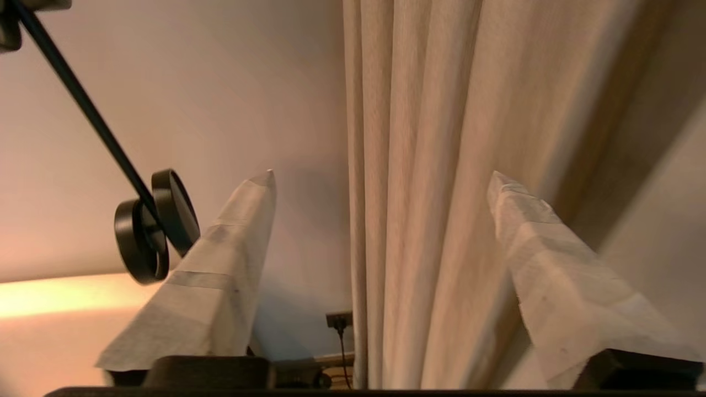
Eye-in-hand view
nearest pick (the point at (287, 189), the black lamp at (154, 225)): The black lamp at (154, 225)
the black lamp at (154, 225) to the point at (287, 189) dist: 29.5 centimetres
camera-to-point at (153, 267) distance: 51.5 centimetres
